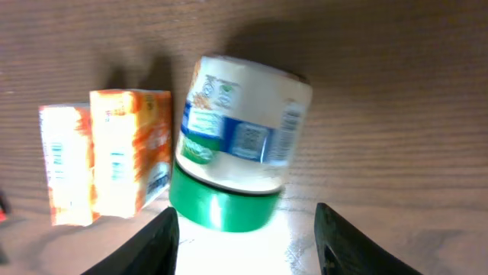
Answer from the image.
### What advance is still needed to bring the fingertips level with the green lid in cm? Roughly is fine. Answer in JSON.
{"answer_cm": 2}

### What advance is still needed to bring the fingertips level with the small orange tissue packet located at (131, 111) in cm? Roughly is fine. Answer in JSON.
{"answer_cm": 6}

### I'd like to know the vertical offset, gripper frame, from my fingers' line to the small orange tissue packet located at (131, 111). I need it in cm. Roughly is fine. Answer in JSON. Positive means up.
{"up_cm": 3}

